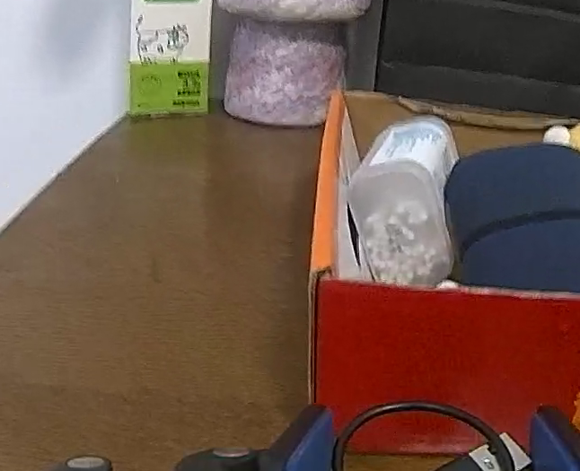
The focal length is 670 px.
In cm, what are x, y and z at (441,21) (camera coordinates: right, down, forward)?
(11.8, -17.6, 51.9)

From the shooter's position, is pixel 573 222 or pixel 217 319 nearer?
pixel 573 222

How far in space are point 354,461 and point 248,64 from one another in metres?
0.413

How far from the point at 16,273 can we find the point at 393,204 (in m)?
0.200

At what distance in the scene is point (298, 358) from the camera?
27.7 cm

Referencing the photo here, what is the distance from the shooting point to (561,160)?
0.953ft

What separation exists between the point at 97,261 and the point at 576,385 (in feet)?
0.820

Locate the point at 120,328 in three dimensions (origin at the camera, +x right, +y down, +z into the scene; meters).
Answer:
(-0.077, 0.041, 0.294)

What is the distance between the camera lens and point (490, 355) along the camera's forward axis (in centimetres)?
19.7

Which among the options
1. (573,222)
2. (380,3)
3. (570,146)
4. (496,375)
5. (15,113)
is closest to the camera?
(496,375)

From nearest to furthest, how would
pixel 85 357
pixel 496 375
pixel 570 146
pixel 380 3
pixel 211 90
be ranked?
1. pixel 496 375
2. pixel 85 357
3. pixel 570 146
4. pixel 380 3
5. pixel 211 90

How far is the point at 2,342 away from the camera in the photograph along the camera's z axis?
0.281m

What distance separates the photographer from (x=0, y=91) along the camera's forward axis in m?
0.707

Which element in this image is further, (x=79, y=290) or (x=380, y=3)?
(x=380, y=3)

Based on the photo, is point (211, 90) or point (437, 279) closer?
point (437, 279)

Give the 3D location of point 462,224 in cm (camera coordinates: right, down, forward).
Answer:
(7.4, -0.5, 28.1)

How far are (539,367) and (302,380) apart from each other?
100 mm

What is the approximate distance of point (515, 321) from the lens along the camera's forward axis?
0.190 m

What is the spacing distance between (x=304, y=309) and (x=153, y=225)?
4.86 inches

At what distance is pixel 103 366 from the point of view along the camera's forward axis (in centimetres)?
27.0

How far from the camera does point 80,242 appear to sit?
1.210 feet

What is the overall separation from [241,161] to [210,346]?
22.9 centimetres

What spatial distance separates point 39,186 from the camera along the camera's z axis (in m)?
0.751
